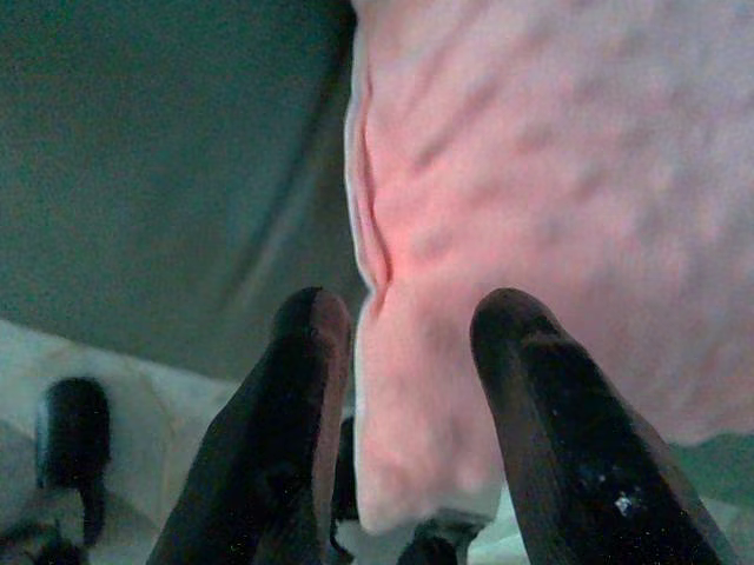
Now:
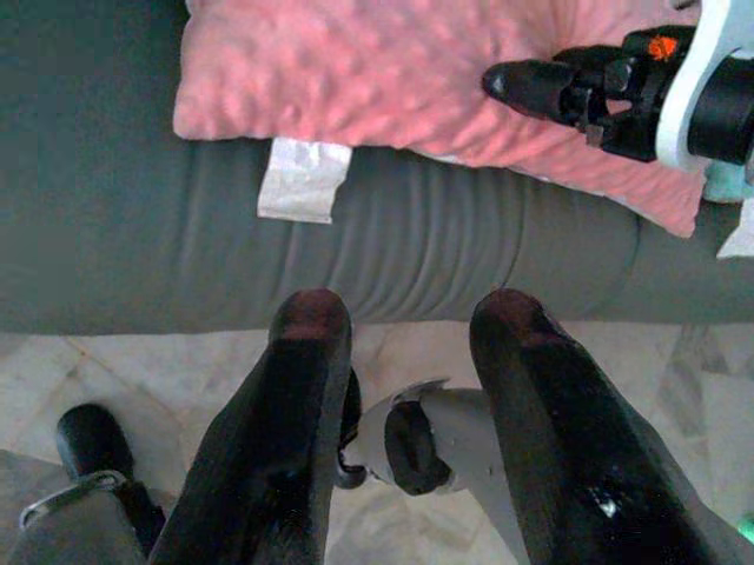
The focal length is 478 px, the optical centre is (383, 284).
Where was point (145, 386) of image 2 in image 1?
[150, 377]
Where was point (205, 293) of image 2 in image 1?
[239, 343]
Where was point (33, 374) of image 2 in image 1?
[38, 329]
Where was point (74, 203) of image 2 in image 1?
[88, 171]
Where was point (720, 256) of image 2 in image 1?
out of view
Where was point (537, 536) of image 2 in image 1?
on the gripper
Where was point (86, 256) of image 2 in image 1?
[85, 251]
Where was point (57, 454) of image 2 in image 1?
[34, 424]
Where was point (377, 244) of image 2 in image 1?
hidden
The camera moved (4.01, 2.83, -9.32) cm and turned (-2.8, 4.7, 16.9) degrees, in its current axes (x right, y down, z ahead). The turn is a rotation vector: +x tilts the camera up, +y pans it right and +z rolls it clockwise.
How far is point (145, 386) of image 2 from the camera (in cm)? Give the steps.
Match in image 1: (150, 377)
Lens distortion: small
Without the rotation = (150, 377) rotated by (2.8, -4.7, -16.9) degrees = (139, 428)
Disparity in y = 428 - 386 = 42 px
Pixels from centre = 428 - 284 = 144 px
Depth = (focal length · move down - pixels from centre · move ahead) / disparity = (478 · 2.83 - 144 · (-9.32)) / 42 = (1352.74 - (-1342.08)) / 42 = 2694.82 / 42 = 64.2 cm
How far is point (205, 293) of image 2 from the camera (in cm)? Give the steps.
Match in image 1: (239, 343)
Lens distortion: small
Without the rotation = (239, 343) rotated by (2.8, -4.7, -16.9) degrees = (218, 367)
Disparity in y = 367 - 293 = 74 px
Pixels from centre = 367 - 284 = 83 px
Depth = (focal length · move down - pixels from centre · move ahead) / disparity = (478 · 2.83 - 83 · (-9.32)) / 74 = (1352.74 - (-773.56)) / 74 = 2126.3 / 74 = 28.7 cm
